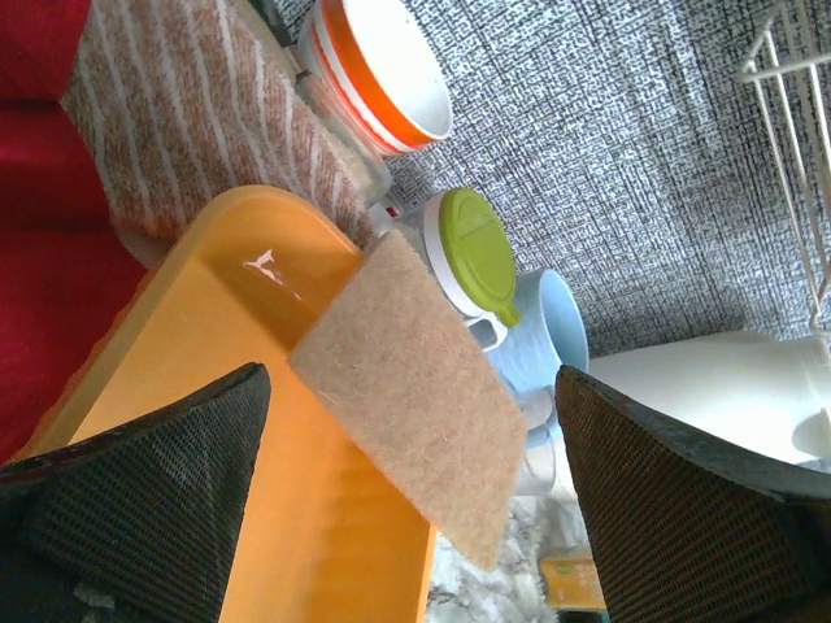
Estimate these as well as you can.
<question>right of the claw: the red cloth at (x=68, y=273)? Return a boolean.</question>
<answer>false</answer>
<question>Give me the fingertip distance to the brown cloth at (x=391, y=357).</question>
<answer>around 3 in</answer>
<question>The red cloth at (x=68, y=273): still ahead of the fingertips after they advance 1 in in the direction they face? Return a boolean.</question>
<answer>true</answer>
